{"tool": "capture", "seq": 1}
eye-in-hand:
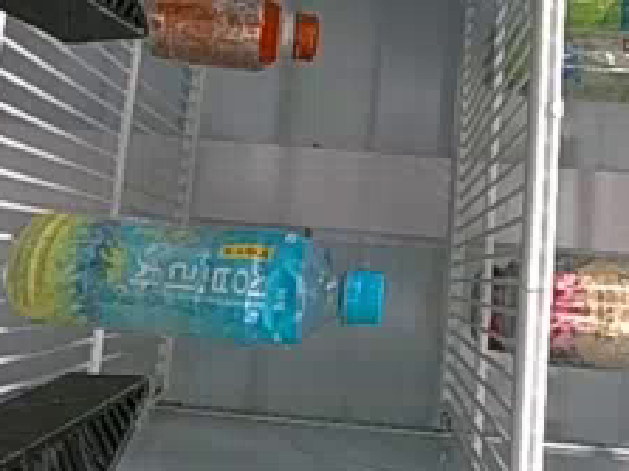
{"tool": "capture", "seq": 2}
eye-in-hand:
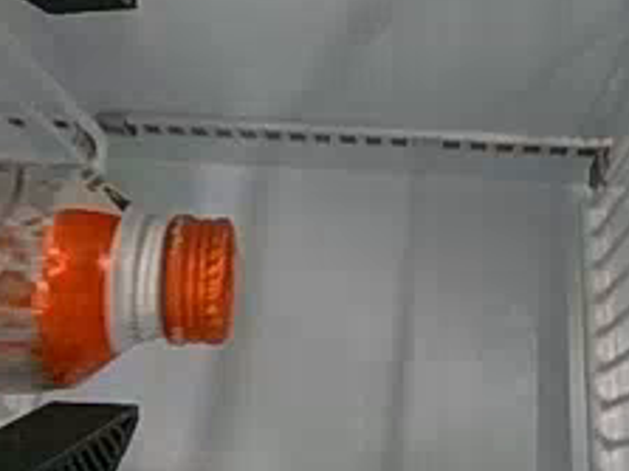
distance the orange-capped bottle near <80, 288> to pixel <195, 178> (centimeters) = 23.0
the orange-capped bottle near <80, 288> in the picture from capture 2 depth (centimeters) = 15.6
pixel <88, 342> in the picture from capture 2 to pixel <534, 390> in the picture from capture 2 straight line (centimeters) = 23.4
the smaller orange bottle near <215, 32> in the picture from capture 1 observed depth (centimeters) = 46.3
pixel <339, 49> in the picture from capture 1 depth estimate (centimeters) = 66.4
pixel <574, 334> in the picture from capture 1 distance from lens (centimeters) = 33.3
